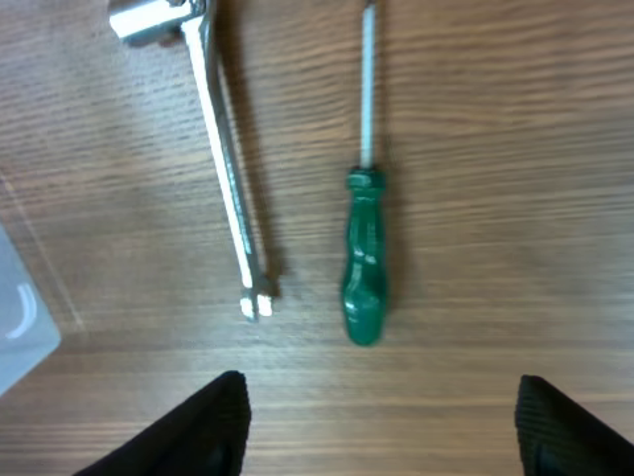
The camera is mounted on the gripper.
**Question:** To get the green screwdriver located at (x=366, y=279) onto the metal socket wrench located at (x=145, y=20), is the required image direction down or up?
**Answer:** up

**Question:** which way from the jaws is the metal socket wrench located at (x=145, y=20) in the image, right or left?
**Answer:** left

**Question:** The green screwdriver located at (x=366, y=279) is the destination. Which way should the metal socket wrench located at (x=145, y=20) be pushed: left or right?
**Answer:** right

